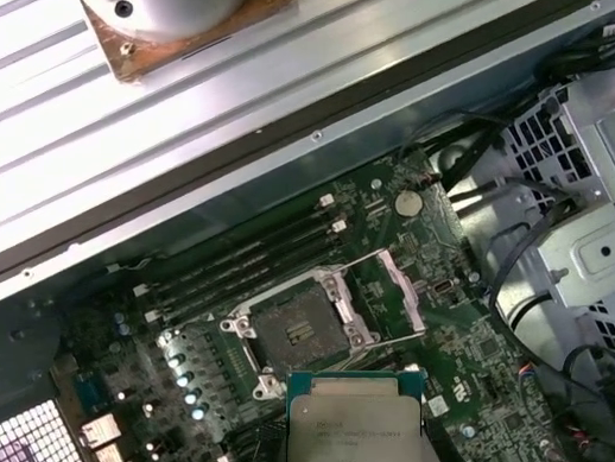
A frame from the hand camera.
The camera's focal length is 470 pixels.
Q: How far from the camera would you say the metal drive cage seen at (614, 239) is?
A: 26.6 cm
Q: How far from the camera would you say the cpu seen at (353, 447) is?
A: 14.8 cm
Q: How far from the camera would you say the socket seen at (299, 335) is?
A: 34.5 cm
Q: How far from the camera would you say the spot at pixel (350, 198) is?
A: 35.5 cm
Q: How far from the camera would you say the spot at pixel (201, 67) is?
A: 39.0 cm
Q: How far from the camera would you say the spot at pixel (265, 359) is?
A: 34.4 cm
